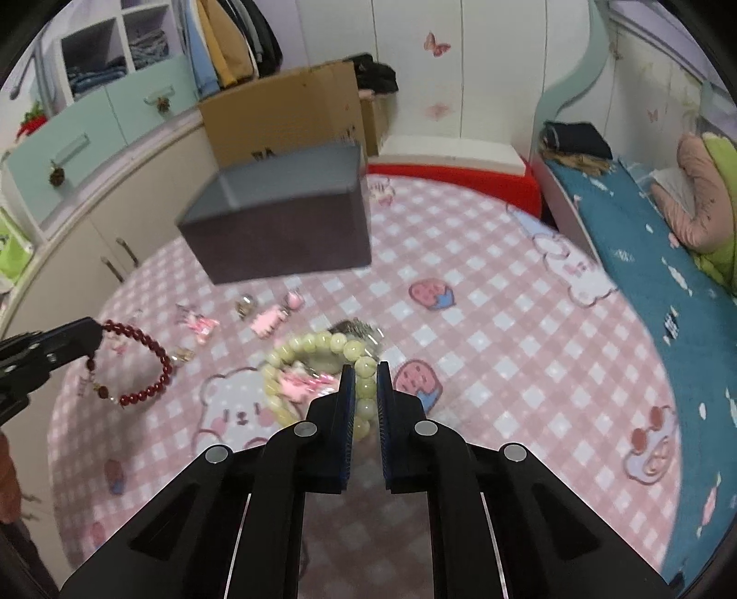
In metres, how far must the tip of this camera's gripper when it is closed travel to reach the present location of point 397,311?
0.070

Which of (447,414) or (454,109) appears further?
(454,109)

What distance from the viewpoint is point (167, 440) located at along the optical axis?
14.2 cm

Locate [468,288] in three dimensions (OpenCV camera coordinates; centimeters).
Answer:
(7.4, -1.3, 19.1)

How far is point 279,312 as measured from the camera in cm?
19.0

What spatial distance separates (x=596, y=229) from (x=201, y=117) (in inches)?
54.07

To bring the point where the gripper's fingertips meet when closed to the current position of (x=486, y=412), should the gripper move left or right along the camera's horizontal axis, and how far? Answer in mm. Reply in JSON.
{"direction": "right", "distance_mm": 66}

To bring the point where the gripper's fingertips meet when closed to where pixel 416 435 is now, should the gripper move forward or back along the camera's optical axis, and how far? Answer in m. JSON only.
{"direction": "back", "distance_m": 0.054}

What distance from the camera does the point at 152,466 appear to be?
0.425 feet

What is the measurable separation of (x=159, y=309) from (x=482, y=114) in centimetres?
150.9

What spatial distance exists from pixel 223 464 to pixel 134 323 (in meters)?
0.245

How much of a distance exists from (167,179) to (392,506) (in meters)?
0.952

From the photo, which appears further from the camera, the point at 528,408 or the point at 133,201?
the point at 133,201

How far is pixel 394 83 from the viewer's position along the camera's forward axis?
3.234 feet

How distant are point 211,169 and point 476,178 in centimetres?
103.5

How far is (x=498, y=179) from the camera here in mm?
1010

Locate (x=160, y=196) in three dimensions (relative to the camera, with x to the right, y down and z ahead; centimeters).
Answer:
(-61.0, -32.9, 64.7)

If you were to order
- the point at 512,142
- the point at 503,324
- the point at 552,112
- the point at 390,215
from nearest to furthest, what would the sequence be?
the point at 503,324, the point at 390,215, the point at 552,112, the point at 512,142

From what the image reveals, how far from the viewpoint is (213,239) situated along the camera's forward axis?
0.620 ft

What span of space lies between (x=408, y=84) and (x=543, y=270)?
1.365m

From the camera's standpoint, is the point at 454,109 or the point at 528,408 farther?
the point at 454,109

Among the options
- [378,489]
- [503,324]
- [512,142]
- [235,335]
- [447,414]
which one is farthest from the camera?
[512,142]

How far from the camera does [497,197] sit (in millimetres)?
1077

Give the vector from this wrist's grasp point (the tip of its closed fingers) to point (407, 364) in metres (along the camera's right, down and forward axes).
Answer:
(0.024, -0.003, 0.033)

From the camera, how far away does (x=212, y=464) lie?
0.060 meters

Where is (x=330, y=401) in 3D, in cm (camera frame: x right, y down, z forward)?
(-1.2, 3.4, 9.8)

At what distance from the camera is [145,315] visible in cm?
21.9
